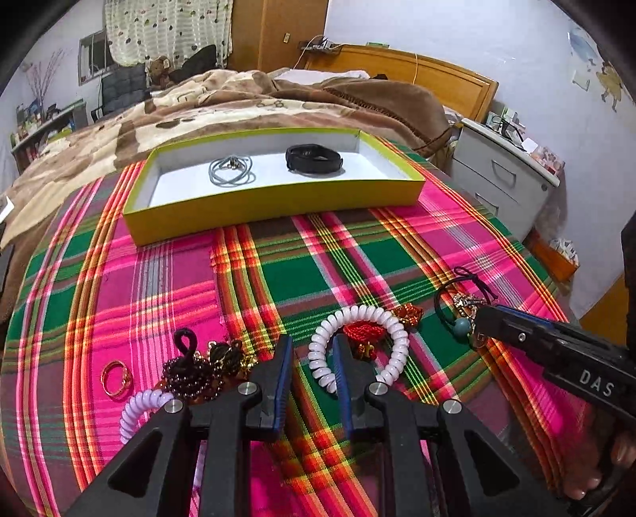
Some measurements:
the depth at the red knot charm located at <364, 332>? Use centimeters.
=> 12.7 cm
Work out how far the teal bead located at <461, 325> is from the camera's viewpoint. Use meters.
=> 0.138 m
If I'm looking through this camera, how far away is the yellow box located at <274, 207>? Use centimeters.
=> 18.7 cm
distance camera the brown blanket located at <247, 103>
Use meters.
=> 0.720 m
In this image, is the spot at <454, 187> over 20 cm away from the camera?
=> yes
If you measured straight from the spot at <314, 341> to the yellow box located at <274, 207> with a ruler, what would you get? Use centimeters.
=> 11.3 cm
